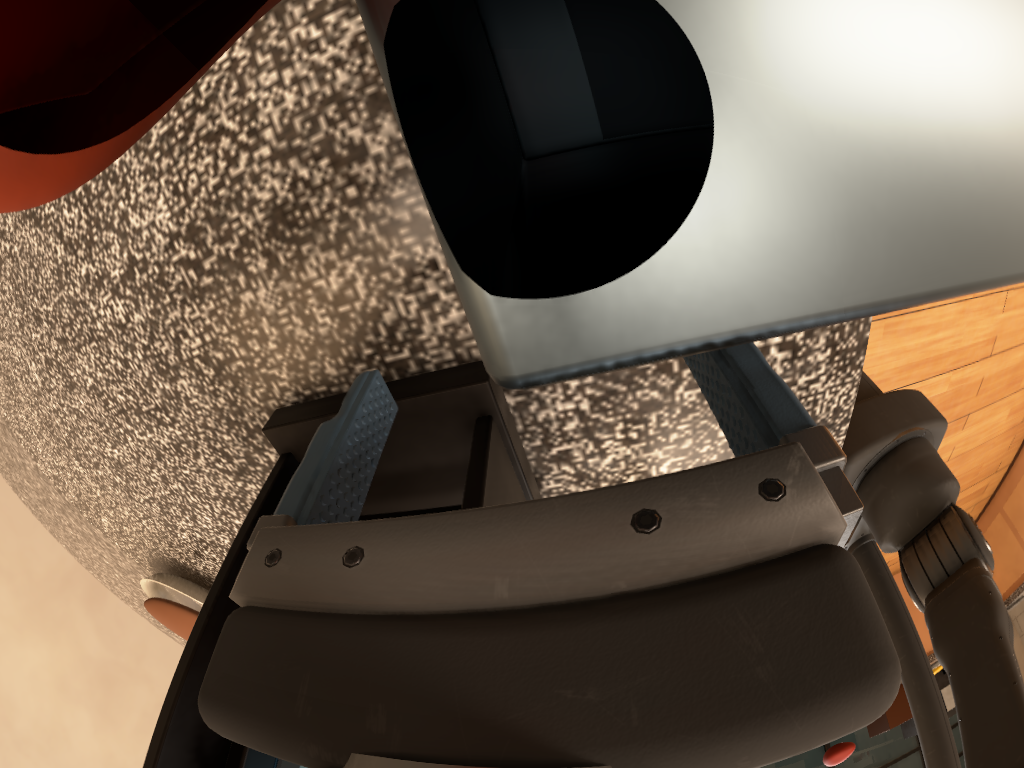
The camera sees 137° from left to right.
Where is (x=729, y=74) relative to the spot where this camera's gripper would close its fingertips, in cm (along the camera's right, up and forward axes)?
(0.4, 0.3, -14.1)

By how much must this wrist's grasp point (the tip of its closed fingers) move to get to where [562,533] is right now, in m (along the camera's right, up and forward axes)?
(0.003, -0.033, -0.092)

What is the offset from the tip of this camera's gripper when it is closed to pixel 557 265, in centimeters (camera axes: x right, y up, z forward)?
(0.0, 0.2, -11.4)

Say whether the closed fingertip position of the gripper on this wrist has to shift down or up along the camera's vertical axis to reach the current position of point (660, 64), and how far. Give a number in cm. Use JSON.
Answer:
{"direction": "up", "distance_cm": 11.0}

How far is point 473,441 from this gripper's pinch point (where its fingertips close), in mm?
113

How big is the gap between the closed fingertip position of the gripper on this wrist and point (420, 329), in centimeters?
13.6

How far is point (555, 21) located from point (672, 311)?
0.160 m

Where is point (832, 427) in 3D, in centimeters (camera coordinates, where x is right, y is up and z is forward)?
(28.7, -3.9, 30.6)

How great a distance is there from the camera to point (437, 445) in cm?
29.0

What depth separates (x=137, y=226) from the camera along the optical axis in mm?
222

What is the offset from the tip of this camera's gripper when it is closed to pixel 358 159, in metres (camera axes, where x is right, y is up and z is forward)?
(-0.092, 0.118, 0.054)

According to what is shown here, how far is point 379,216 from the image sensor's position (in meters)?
0.228

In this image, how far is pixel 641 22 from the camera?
0.113 metres

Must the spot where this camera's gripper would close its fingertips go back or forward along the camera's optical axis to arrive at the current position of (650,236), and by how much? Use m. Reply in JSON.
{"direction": "back", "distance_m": 0.114}

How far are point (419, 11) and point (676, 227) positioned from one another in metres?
0.033

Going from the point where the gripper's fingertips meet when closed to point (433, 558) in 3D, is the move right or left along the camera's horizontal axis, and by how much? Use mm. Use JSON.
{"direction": "left", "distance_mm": 18}

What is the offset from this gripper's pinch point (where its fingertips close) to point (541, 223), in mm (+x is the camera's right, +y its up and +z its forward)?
(-1, 12, -99)

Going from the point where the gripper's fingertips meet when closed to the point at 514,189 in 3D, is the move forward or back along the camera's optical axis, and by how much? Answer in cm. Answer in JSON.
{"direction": "back", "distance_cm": 8.2}

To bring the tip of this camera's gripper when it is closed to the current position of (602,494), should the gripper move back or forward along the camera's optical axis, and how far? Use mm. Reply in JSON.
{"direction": "back", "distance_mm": 88}

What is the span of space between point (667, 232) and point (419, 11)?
0.032 metres
